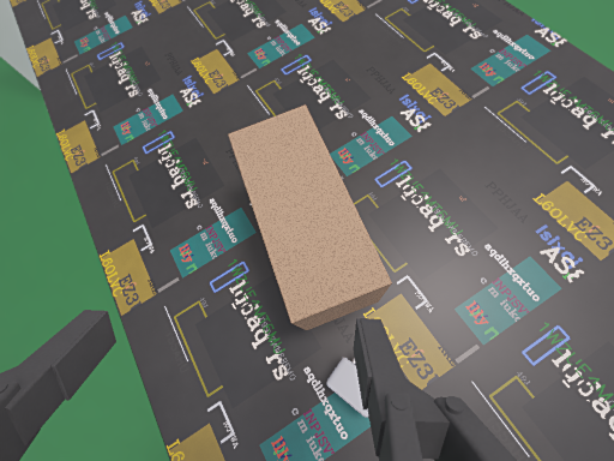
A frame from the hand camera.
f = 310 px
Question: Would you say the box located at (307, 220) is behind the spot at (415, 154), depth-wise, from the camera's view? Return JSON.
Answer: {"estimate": false}

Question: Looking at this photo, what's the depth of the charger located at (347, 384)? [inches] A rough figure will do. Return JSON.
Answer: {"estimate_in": 9}

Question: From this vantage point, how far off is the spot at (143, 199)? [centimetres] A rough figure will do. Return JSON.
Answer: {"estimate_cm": 33}

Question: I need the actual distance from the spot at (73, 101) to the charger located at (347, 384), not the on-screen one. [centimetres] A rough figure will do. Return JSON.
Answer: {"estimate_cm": 47}

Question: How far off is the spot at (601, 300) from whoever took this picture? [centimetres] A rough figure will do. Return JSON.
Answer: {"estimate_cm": 25}

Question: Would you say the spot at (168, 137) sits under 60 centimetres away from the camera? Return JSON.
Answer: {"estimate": true}

